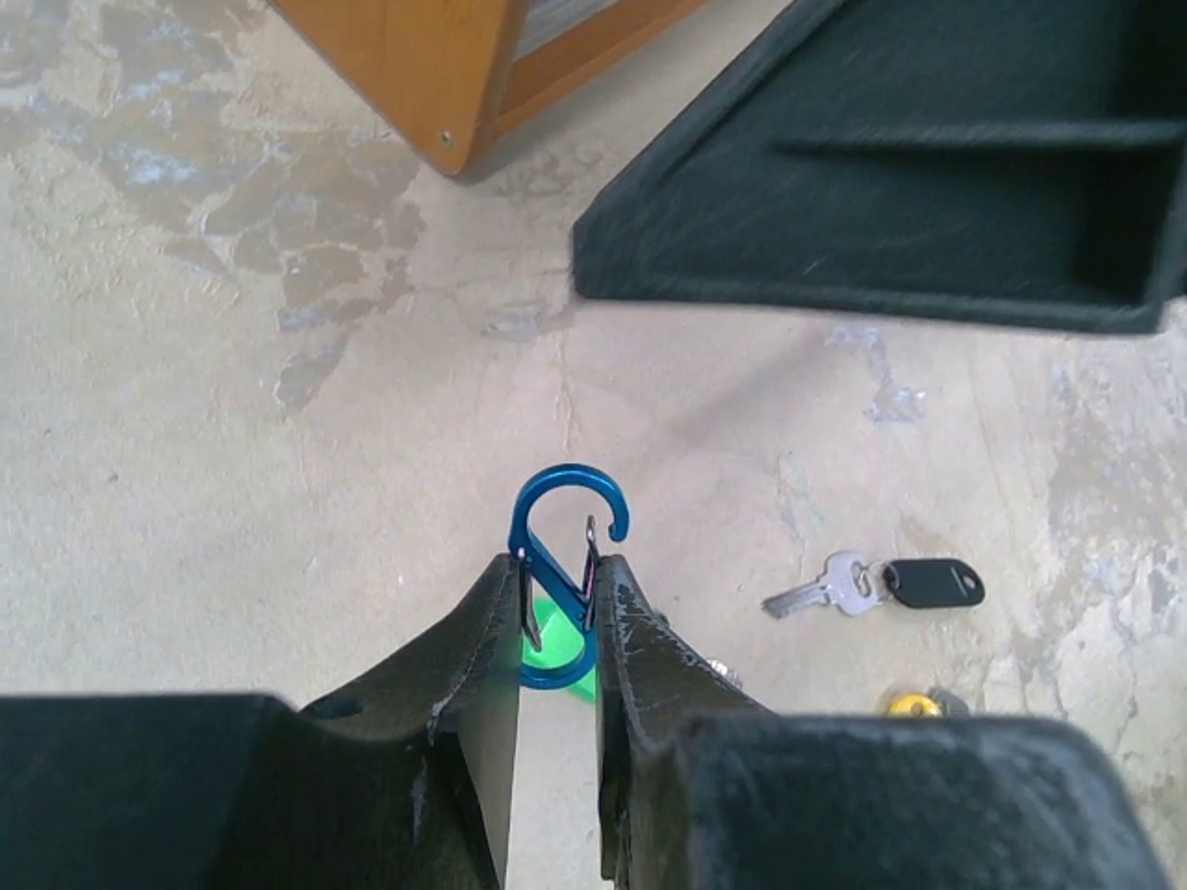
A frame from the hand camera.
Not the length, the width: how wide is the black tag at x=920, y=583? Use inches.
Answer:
About 0.8 in.
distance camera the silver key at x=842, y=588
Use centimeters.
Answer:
Looks like 28.9 cm.
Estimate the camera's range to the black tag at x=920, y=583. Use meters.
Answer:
Approximately 0.298 m.
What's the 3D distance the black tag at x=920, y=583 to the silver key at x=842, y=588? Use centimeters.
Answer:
Somewhere around 3.6 cm.
